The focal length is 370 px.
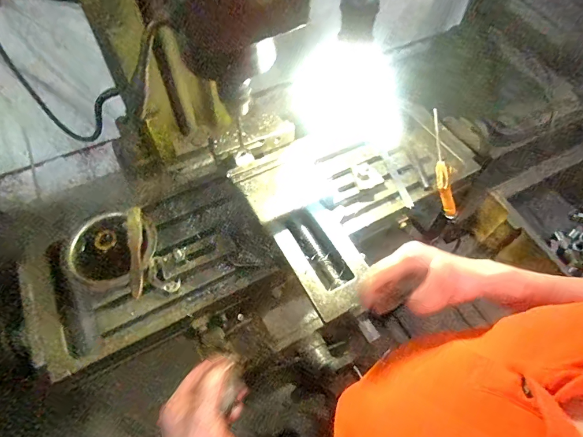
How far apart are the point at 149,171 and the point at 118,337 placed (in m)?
0.51

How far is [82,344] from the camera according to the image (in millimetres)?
544

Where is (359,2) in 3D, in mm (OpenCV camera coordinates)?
(69, -217, 369)

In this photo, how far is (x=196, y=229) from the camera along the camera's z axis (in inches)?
25.25

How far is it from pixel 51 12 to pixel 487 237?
1414 mm

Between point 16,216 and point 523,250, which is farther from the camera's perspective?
point 16,216

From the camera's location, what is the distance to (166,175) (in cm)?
92.2

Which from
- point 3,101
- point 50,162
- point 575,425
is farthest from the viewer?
point 50,162

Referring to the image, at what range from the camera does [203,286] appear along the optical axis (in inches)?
23.13

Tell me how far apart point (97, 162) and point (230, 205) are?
4.135 feet

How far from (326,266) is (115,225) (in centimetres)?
34.8

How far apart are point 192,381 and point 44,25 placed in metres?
1.34

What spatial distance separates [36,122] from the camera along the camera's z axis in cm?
146.2

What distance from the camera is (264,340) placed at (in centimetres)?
72.4

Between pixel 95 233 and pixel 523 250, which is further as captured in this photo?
pixel 523 250

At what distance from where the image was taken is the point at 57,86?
4.584ft

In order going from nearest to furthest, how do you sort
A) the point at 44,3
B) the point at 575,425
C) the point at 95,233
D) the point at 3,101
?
the point at 575,425, the point at 95,233, the point at 44,3, the point at 3,101

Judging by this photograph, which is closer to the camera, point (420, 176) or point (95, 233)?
point (95, 233)

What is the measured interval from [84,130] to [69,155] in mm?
138

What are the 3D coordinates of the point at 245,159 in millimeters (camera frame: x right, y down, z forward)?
(-68, -88, 551)

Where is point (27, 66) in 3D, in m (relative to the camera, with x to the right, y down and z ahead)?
(-0.920, -0.529, 1.309)

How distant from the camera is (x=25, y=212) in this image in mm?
1686

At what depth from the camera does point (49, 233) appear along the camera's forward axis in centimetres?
178.4
